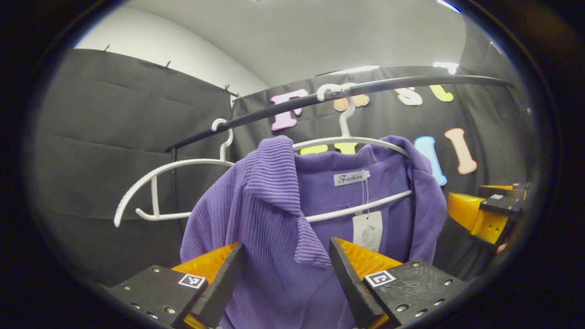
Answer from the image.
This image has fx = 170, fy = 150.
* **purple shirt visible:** Yes.
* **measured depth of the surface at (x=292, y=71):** 2.463 m.
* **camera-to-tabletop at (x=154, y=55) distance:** Not in the image.
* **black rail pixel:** (x=260, y=114)
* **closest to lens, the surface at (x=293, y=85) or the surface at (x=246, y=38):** The surface at (x=293, y=85).
